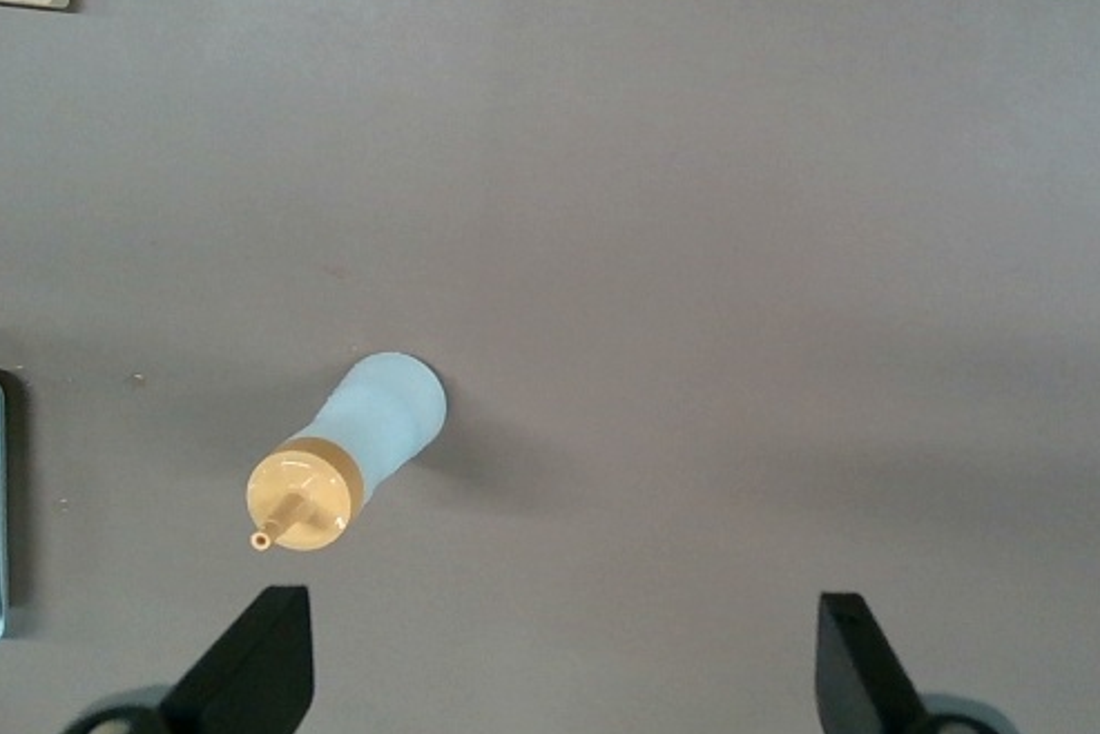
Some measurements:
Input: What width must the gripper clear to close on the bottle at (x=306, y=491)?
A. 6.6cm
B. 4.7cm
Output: B.
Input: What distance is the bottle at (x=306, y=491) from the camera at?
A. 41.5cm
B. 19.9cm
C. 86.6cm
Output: A.
